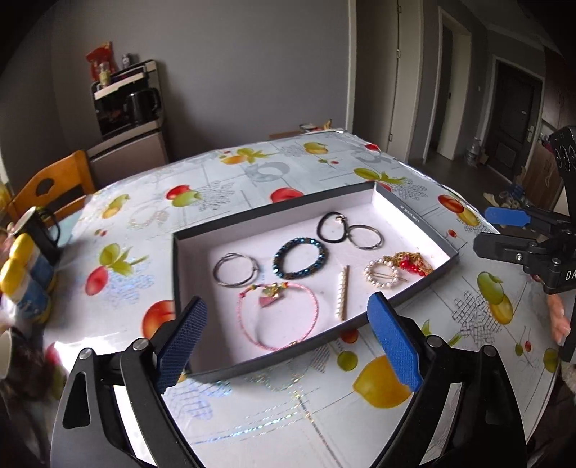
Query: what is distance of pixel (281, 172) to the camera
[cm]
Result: 42.1
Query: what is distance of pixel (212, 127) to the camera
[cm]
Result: 117.7
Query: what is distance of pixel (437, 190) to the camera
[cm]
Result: 37.4
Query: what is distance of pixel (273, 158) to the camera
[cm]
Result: 47.1
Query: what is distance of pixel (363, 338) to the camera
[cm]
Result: 18.4
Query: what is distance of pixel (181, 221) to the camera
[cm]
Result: 31.9
